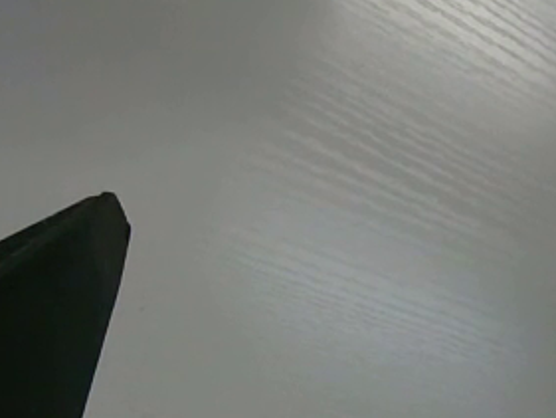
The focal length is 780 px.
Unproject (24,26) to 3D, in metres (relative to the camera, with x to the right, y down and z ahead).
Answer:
(-0.080, -0.058, 0.253)

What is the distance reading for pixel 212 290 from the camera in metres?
0.301

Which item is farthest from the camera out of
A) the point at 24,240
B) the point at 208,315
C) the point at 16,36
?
the point at 208,315

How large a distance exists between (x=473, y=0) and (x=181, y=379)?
0.595 feet

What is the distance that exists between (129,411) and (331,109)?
0.142 m

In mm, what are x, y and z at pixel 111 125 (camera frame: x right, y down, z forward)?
(-55, -29, 270)

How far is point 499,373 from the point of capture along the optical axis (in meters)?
0.333

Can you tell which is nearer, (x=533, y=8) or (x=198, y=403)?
(x=533, y=8)

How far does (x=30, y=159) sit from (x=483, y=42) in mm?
162

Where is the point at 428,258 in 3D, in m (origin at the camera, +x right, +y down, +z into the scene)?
(0.060, 0.019, 0.305)

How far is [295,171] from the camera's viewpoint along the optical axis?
283mm

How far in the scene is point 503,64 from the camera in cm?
27.4

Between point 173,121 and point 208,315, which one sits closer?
point 173,121

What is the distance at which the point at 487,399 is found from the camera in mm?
338

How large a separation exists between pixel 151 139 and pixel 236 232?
1.84 inches

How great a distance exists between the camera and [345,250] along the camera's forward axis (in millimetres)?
300

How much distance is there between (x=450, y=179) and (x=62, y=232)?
0.192 metres

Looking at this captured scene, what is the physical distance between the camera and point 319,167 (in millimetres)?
284

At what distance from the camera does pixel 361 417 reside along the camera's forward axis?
13.15 inches

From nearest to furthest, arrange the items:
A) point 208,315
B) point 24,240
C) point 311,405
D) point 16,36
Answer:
point 24,240 < point 16,36 < point 208,315 < point 311,405

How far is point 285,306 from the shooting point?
307 millimetres

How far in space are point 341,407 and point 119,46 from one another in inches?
6.75

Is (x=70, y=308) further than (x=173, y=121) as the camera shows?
No
